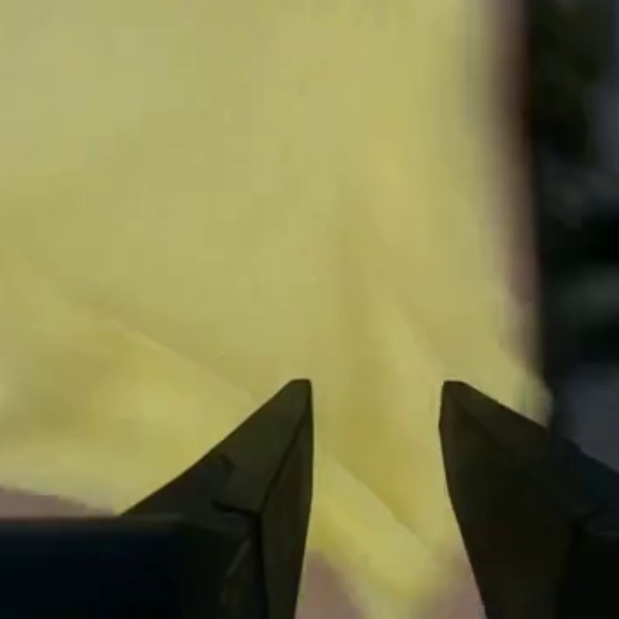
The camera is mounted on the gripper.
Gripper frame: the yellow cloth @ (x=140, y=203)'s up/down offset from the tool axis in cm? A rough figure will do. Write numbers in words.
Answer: Up by two centimetres.
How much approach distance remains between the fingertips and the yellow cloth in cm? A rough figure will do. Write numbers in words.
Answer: Fourteen centimetres.
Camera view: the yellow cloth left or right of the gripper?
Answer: Left.
